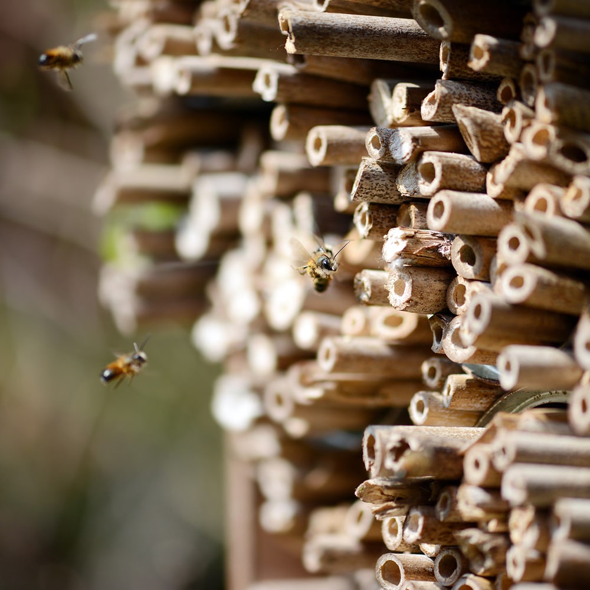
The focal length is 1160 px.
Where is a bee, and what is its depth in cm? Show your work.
Location: (64, 59)
Endpoints: (41, 69), (95, 33)
Apparent size = √((95 − 41)² + (69 − 33)²) = 65 px
True size ≈ 1.4 cm
Distance = focal length × true size ÷ apparent size = 1160 × 1.4 ÷ 65 = 25.0 cm
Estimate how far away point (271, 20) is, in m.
0.199
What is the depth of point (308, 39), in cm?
18.3
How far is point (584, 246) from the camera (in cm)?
16.1
